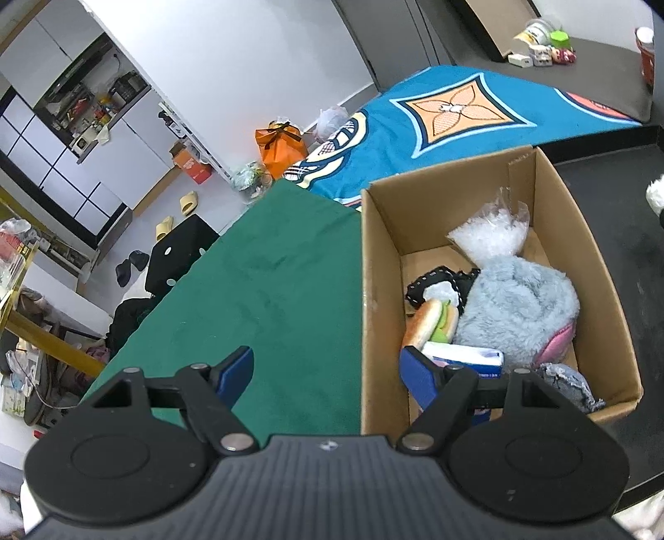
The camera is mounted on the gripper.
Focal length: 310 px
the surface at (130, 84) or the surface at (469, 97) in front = The surface at (469, 97)
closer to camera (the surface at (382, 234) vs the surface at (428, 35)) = The surface at (382, 234)
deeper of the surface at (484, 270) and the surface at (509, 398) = The surface at (484, 270)
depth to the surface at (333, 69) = 131 cm
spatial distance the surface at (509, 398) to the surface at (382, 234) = 20 cm
